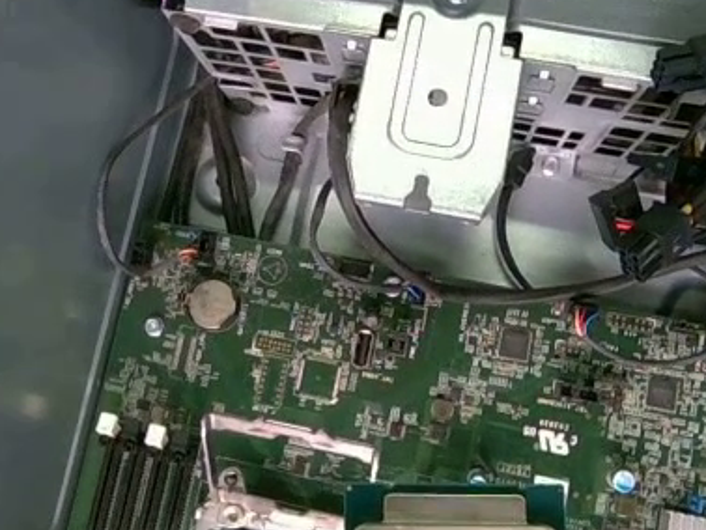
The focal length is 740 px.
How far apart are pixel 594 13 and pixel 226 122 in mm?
136

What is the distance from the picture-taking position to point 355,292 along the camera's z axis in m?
0.27

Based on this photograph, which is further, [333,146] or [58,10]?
[333,146]

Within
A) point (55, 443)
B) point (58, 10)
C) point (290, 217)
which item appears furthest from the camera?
point (290, 217)

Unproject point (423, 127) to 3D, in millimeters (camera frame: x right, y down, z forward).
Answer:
(19, -37, 198)

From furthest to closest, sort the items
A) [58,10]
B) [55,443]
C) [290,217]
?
[290,217] > [55,443] > [58,10]

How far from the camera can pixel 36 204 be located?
0.20 meters

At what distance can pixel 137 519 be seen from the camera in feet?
0.87

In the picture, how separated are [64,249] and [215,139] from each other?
7.6 centimetres

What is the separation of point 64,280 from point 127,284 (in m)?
0.04

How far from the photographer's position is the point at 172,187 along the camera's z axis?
281mm

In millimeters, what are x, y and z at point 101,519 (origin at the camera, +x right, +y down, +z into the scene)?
(-88, 89, 263)

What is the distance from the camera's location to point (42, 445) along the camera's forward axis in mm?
238

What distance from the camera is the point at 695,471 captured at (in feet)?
0.85

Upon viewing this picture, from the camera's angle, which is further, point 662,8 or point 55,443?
point 55,443

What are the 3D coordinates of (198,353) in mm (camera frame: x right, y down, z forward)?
(-55, 32, 267)

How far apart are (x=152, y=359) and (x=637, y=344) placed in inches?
6.78

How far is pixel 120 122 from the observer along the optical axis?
0.23 meters

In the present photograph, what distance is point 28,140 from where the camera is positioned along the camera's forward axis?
0.19 metres

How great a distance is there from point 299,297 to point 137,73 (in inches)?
3.74

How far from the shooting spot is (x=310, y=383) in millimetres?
266

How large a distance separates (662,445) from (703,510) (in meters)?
0.03

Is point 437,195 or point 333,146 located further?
point 333,146
